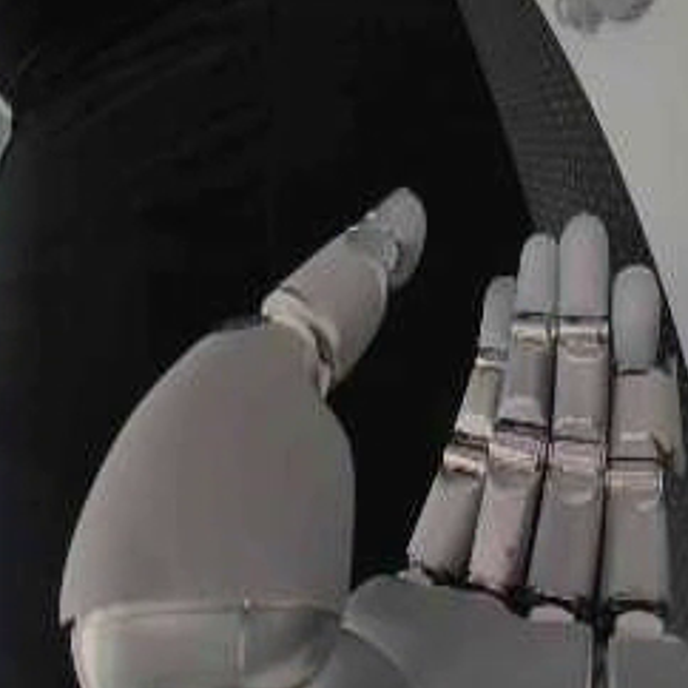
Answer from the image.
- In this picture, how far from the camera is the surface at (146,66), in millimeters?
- Its depth is about 1080 millimeters.
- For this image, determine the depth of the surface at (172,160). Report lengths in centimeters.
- About 90.3 centimeters.
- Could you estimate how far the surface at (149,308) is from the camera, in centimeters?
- It's roughly 74.9 centimeters from the lens.
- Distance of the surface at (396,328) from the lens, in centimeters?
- The depth is 58.0 centimeters.
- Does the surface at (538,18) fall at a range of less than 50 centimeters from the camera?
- yes
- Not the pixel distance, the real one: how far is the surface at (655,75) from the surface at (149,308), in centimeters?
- Estimated: 82.5 centimeters.
